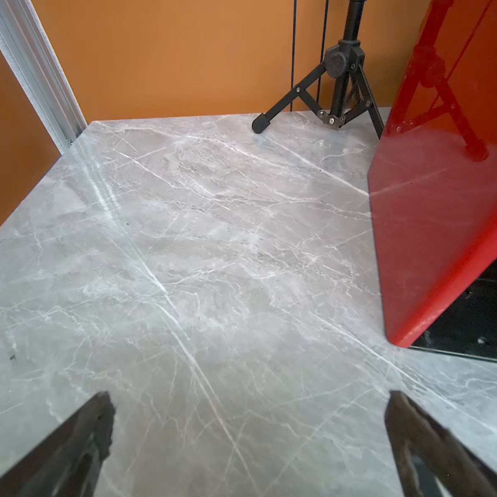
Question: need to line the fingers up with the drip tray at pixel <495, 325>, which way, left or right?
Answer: Right

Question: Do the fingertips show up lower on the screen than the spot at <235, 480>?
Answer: No

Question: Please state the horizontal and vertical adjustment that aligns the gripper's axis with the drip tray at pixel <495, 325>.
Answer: Right by 154 mm; down by 34 mm

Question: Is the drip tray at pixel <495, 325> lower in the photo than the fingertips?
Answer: No

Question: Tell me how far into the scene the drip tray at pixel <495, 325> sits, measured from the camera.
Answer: 178 mm

